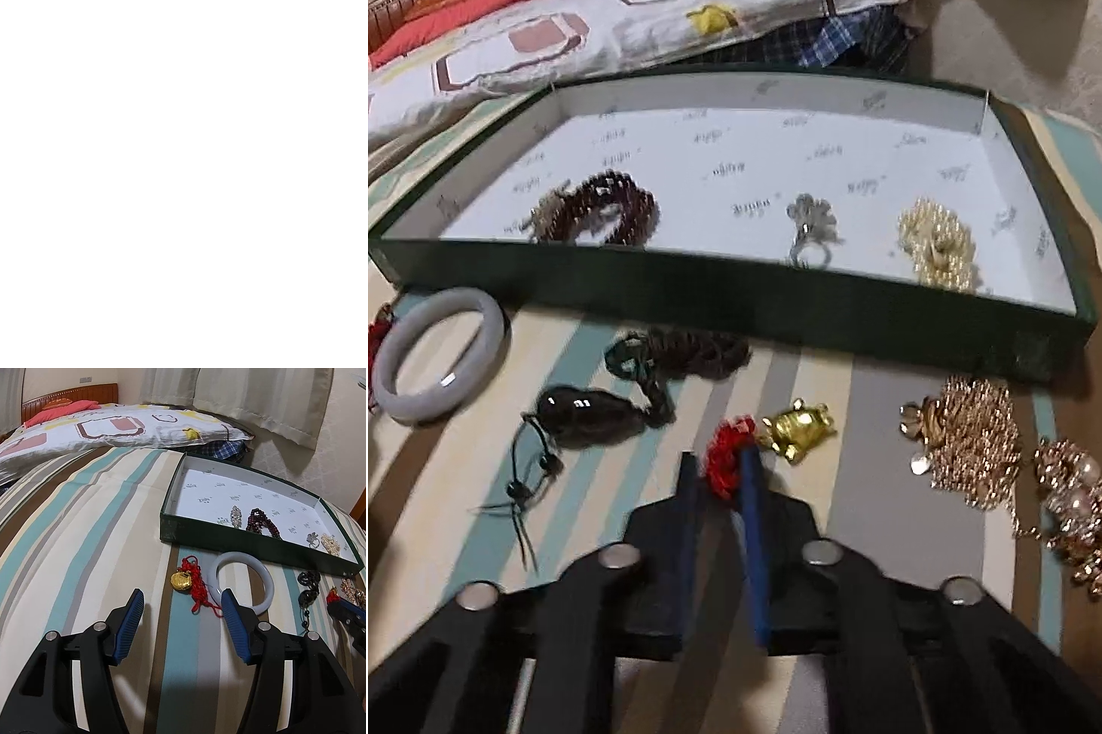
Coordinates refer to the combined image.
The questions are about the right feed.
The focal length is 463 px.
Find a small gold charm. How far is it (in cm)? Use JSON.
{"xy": [799, 432], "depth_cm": 13.3}
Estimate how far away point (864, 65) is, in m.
0.737
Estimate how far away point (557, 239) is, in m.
0.209
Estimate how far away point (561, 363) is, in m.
0.165
